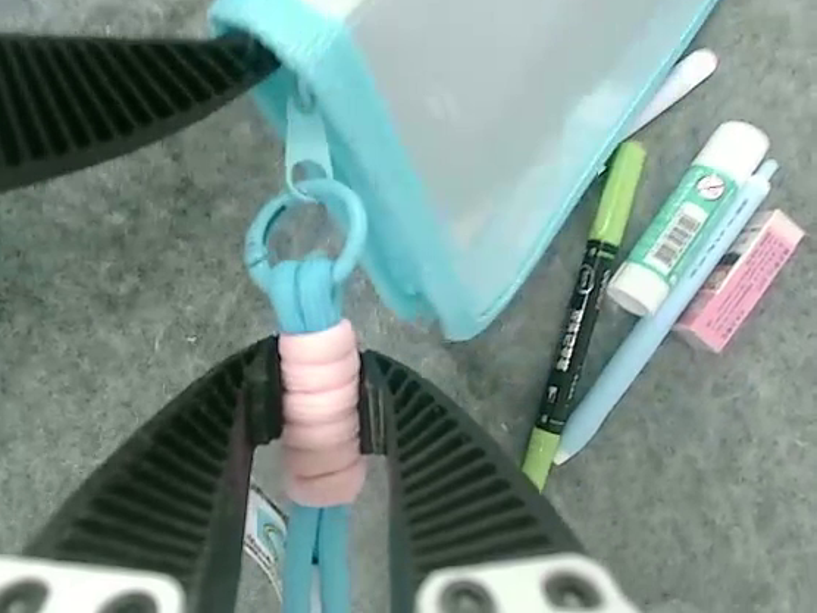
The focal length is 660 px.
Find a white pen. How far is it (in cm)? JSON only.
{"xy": [675, 84], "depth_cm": 26.0}
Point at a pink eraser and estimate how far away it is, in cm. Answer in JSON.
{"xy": [741, 282], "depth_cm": 25.4}
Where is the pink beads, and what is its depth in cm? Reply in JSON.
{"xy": [318, 415], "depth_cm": 11.9}
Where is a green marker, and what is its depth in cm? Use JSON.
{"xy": [587, 306], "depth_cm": 25.4}
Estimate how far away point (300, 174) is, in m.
0.131
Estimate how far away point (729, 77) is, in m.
0.269
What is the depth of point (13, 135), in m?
0.093
